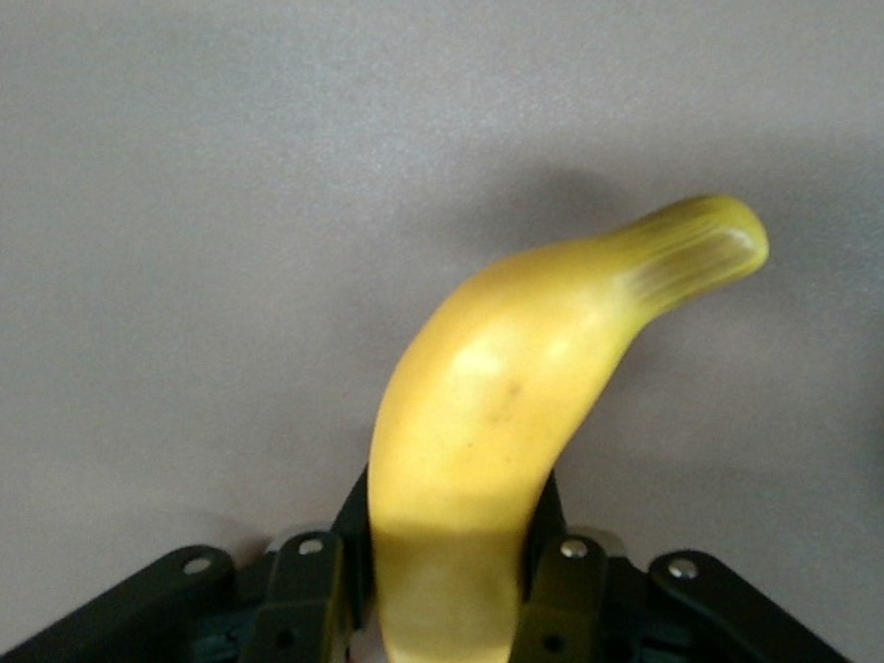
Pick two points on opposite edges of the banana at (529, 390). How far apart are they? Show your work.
Actual span ≈ 9.6 cm
Opposite edges: (379, 624), (641, 218)
Span in the image = √((641 - 379)² + (624 - 218)²) = 483 px
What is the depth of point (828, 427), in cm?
15.5
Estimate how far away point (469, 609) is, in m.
0.121
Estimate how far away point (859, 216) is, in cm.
14.5
